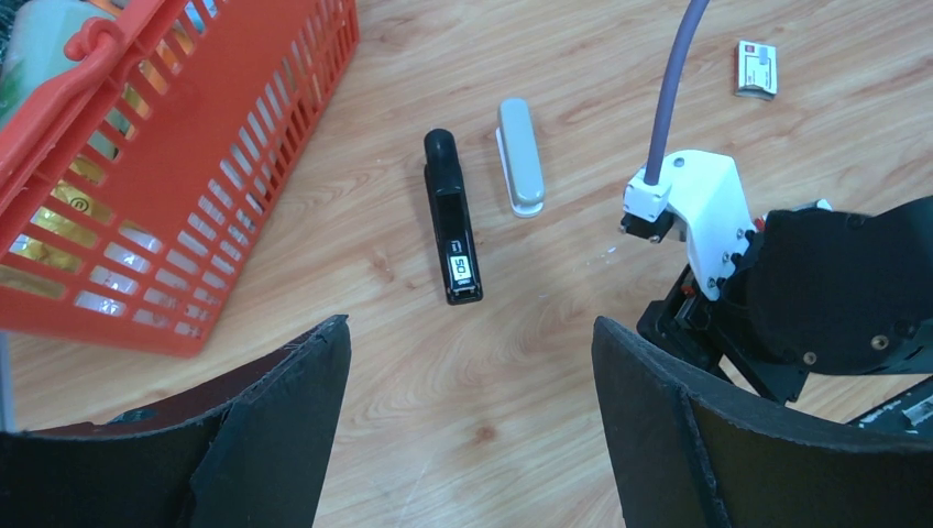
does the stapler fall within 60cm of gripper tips yes
